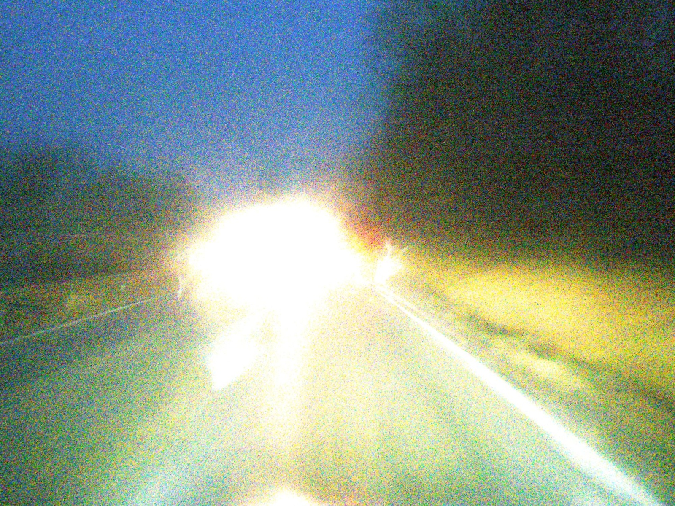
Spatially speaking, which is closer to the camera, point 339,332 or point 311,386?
point 311,386

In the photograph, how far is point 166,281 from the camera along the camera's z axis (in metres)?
25.0

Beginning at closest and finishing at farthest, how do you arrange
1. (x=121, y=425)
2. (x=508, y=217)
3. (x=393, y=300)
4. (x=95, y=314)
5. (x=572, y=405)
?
(x=121, y=425) < (x=572, y=405) < (x=95, y=314) < (x=393, y=300) < (x=508, y=217)

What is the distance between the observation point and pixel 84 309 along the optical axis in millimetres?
16992

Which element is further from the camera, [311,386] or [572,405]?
[311,386]

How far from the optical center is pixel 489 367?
29.8 ft

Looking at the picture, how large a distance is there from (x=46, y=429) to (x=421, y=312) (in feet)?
38.7

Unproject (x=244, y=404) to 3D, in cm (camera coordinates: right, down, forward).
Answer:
(-91, 142, 674)

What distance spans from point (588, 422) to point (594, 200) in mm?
13074

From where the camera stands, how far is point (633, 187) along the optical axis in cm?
1525

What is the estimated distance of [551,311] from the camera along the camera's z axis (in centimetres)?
1245

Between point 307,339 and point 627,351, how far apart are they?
5.05 m

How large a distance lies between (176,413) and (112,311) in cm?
1075

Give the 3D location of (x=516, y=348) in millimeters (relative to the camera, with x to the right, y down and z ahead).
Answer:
(2490, 1264, 9466)

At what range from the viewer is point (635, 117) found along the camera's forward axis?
54.1ft

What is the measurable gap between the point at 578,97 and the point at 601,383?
528 inches

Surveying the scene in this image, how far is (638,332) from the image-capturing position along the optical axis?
905 cm

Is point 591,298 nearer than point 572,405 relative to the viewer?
No

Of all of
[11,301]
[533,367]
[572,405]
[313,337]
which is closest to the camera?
[572,405]

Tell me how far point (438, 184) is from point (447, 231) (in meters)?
4.95

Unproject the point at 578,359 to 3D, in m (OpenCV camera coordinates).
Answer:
(3.38, 1.43, 9.50)

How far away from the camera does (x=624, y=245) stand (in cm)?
1403

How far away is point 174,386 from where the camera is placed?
7579 millimetres
